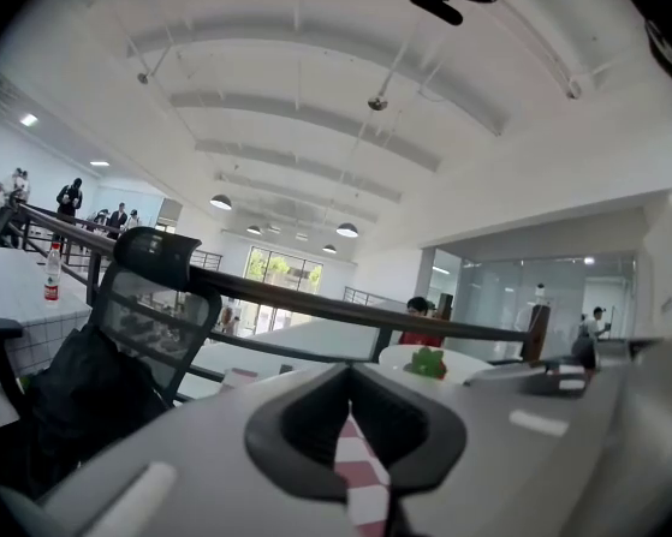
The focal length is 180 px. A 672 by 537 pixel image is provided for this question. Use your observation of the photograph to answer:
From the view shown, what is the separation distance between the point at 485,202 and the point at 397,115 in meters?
1.836

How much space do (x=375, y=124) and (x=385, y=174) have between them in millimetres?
1261

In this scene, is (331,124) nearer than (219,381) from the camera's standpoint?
No

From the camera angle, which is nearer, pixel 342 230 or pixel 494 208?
pixel 494 208

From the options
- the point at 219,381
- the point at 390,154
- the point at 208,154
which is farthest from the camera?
the point at 208,154

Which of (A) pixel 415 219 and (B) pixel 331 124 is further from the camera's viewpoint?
(A) pixel 415 219

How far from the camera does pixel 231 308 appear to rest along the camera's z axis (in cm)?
561.7

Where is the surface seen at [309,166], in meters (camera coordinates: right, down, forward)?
(-0.622, -2.362, 3.888)

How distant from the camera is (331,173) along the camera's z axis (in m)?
3.979

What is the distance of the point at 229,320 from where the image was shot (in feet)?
17.894

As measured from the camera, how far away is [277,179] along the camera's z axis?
4487mm

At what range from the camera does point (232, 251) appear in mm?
5534

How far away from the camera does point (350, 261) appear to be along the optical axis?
6007 mm

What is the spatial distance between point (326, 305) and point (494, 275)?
4.522m

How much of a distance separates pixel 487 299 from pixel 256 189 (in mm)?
6496

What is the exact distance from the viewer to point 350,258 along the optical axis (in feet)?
19.851

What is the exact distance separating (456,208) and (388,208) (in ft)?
8.126

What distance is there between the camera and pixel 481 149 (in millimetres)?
1997

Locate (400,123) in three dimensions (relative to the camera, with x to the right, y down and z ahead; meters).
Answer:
(1.007, -2.341, 2.368)

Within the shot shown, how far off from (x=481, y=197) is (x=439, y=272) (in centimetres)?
232.7

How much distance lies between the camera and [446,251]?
12.242 feet

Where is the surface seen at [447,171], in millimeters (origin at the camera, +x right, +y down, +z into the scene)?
(2021, -1808, 2778)

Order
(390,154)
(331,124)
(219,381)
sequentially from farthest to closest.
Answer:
(390,154) → (331,124) → (219,381)
